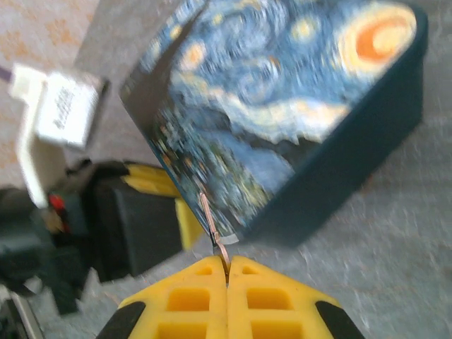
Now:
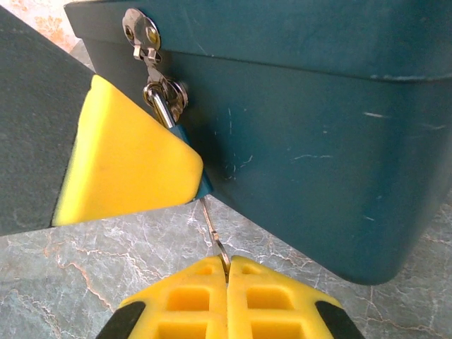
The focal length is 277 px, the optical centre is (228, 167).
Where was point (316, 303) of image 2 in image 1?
on the gripper
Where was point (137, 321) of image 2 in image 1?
on the gripper
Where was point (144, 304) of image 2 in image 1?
on the gripper
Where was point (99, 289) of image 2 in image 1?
hidden
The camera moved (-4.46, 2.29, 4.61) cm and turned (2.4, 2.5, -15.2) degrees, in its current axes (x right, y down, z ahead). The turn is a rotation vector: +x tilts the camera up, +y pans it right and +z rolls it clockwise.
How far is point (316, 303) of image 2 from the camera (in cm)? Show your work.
In image 1: it moves with the camera, so can't triangulate
Depth ≈ 6.3 cm
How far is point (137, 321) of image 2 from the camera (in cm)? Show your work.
In image 1: it moves with the camera, so can't triangulate
Depth ≈ 5.7 cm
